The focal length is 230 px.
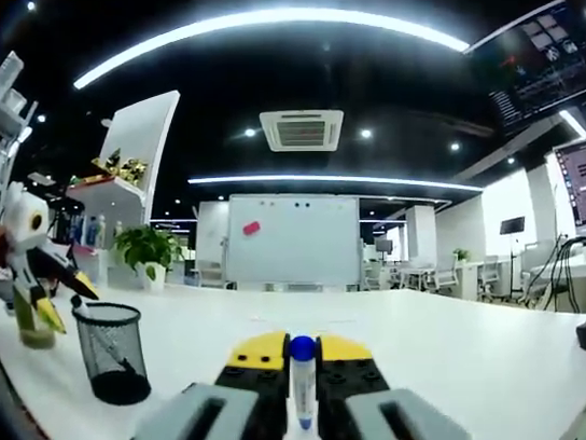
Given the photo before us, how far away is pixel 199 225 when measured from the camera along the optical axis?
527.3 centimetres

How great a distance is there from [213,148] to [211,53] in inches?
75.38

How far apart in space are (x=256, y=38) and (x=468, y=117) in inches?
123.59

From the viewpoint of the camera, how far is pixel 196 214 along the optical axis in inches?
213.84

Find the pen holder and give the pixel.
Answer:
[111,349]

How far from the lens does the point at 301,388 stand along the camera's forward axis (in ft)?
0.36

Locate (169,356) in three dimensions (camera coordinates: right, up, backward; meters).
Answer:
(-0.202, -0.216, -0.276)

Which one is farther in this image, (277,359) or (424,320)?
(424,320)

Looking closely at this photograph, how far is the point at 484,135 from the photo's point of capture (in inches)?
106.57

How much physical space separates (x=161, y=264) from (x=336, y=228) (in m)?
1.07

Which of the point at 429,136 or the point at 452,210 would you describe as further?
the point at 452,210

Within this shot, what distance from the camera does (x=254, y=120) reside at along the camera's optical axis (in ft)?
9.99

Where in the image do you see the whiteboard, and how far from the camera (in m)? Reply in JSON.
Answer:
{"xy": [294, 237], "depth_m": 1.476}

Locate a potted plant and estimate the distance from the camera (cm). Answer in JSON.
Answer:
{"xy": [150, 249], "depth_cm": 85.3}

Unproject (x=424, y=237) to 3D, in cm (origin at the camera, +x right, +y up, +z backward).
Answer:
(370.8, -48.9, -561.4)

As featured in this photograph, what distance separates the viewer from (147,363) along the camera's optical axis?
0.752 ft

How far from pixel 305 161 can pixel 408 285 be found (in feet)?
10.72

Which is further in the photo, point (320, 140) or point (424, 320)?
point (320, 140)

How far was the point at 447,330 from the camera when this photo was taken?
1.177ft

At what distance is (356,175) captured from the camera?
14.862 ft
